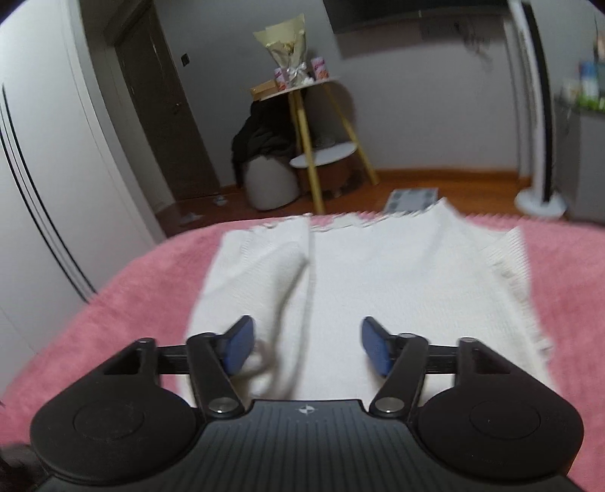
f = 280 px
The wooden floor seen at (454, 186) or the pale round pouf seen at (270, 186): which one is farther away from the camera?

the pale round pouf

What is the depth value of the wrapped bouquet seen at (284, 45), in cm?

116.2 cm

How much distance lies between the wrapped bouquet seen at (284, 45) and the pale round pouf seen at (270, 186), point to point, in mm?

863 mm

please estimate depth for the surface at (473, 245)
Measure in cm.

23.4 cm

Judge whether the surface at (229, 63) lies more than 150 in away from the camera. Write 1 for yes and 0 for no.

0

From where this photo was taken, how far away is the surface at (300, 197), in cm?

185.9 cm

